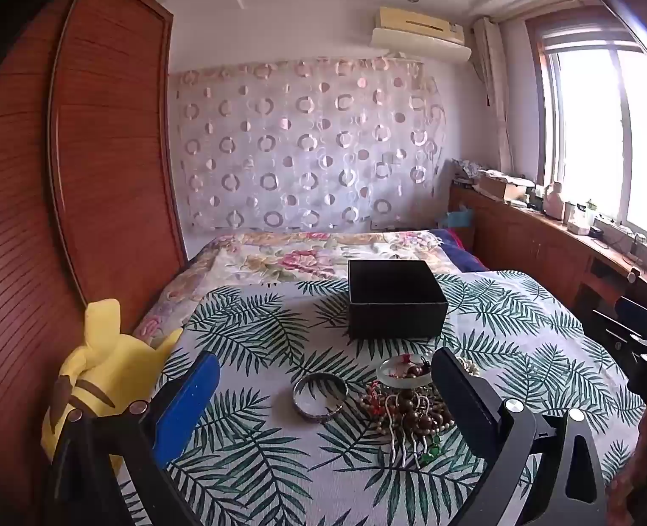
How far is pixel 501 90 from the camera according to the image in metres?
1.458

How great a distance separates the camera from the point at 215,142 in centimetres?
188.5

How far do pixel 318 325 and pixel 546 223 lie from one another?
5.053ft

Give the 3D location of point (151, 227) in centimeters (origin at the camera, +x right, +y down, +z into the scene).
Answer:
(-77.3, -17.2, 98.5)

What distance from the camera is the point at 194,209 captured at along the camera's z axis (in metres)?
2.098

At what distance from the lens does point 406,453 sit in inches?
7.18

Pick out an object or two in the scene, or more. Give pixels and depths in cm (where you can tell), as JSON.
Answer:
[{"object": "open black box", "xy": [396, 299]}, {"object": "yellow plush toy", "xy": [101, 367]}, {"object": "floral quilt", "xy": [317, 252], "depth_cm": 136.0}, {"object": "pale jade bangle", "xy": [400, 373]}, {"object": "silver bangle", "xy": [320, 398]}, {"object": "leaf-print cloth", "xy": [250, 448], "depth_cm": 19.4}]

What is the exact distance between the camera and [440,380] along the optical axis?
9.0 centimetres

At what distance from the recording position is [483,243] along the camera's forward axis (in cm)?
174.7

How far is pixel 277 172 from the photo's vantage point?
205.1 centimetres

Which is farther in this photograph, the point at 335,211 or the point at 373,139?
the point at 335,211

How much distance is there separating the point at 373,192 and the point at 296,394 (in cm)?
211.3

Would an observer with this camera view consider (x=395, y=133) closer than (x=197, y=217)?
Yes

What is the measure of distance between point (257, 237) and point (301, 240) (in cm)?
25.7

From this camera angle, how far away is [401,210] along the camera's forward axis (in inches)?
87.86

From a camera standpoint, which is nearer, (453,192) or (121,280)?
(121,280)

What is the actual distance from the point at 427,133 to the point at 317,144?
969 millimetres

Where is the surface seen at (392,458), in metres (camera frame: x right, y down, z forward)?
(0.062, 0.173, 0.178)
